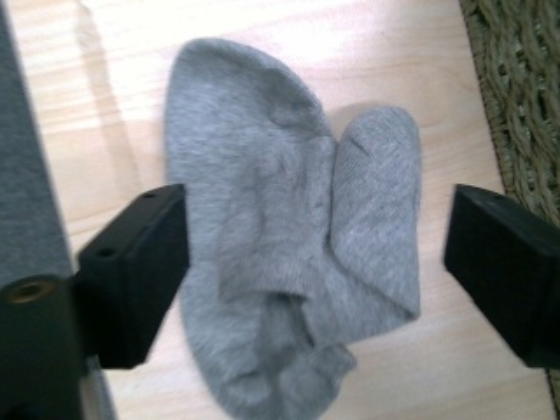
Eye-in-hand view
nearer item, the spot at (555, 249) vs the spot at (256, 256) = the spot at (555, 249)
sensor-to-spot at (2, 147) distance = 811 millimeters
range to the spot at (550, 401) = 173 millimeters
direct distance the spot at (555, 249)–the spot at (235, 55) = 129 millimeters
range to the spot at (81, 60) = 167 millimeters
